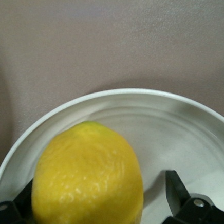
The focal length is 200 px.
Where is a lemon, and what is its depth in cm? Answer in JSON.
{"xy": [88, 175], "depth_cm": 9.5}
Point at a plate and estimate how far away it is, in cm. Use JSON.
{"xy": [202, 141], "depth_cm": 13.3}
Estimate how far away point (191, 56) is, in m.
0.139
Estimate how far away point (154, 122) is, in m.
0.132
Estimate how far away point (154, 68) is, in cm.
14.0
